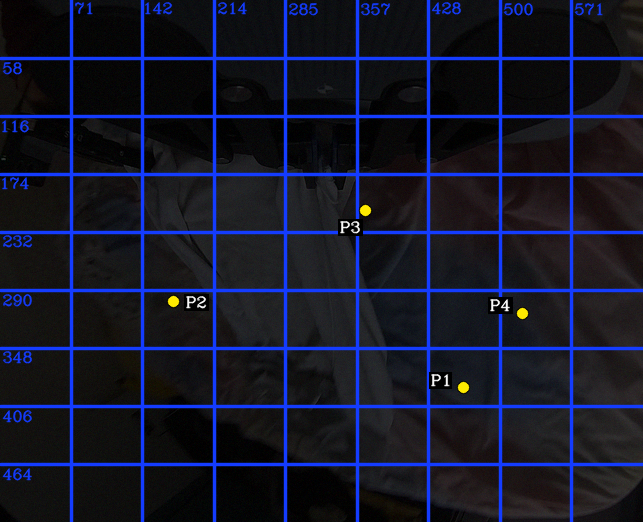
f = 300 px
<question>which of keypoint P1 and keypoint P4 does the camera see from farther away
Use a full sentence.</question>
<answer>For keypoint P1 versus keypoint P4, the deeper object is keypoint P1.</answer>
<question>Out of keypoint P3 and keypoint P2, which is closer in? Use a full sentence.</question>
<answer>Of the two, keypoint P3 and keypoint P2, the one nearest the camera is keypoint P3.</answer>
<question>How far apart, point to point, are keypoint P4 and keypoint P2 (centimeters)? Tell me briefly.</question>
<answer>Straight-line distance, keypoint P4 to keypoint P2: 79.4 cm.</answer>
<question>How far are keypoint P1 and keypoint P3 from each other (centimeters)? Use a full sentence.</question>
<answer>The 3D distance between keypoint P1 and keypoint P3 comes to 24.7 cm.</answer>
